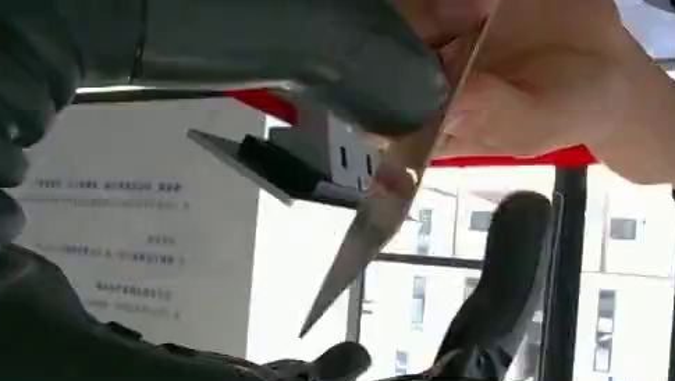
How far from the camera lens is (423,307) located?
3.856 m

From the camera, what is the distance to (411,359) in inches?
151.54

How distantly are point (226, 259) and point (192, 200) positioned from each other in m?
0.400

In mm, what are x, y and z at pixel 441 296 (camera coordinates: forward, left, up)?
(3808, -678, -688)

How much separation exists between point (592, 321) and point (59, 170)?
3310 millimetres

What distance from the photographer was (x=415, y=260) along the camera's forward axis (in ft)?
12.924

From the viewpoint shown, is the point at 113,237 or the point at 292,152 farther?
the point at 113,237

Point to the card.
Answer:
(394, 209)

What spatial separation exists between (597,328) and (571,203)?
0.730 metres

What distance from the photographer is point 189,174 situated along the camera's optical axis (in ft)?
11.402

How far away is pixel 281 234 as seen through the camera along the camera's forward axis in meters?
3.377

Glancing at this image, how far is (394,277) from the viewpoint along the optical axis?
156.94 inches

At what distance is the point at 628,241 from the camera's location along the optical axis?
3167 mm

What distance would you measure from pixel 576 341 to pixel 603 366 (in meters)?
0.199

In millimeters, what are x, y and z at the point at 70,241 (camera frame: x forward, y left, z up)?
(3848, 1562, -315)

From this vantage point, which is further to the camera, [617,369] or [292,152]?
[617,369]

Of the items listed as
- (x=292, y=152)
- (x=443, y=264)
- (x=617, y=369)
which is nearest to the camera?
(x=292, y=152)

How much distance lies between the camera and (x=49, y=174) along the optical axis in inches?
158.13
